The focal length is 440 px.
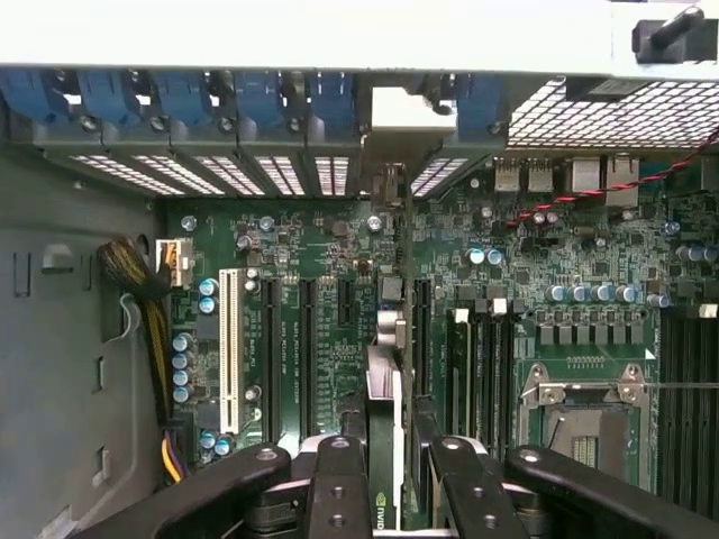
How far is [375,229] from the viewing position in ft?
0.791

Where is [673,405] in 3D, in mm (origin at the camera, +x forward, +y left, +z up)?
(250, -180, -75)

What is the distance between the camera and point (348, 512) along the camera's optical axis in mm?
76

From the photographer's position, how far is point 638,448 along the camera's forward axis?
25.1cm

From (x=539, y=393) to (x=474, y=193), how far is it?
0.116 metres

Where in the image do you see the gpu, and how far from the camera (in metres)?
(382,387), 0.140 metres

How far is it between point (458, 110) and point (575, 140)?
3.90 inches

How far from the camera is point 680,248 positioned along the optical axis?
250mm

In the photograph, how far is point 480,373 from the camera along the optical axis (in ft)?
0.803

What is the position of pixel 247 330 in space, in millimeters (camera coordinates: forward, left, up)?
(240, 60, -30)

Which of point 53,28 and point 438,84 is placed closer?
point 53,28

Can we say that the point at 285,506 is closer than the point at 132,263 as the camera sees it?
Yes

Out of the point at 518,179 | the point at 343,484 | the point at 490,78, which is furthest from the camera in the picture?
the point at 518,179

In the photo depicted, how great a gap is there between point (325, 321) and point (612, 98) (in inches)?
6.63

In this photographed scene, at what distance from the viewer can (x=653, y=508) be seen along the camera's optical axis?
80mm

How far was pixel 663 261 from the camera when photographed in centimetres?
25.0

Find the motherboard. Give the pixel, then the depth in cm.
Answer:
[327, 336], 24.2 cm

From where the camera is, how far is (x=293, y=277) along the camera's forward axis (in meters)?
0.241
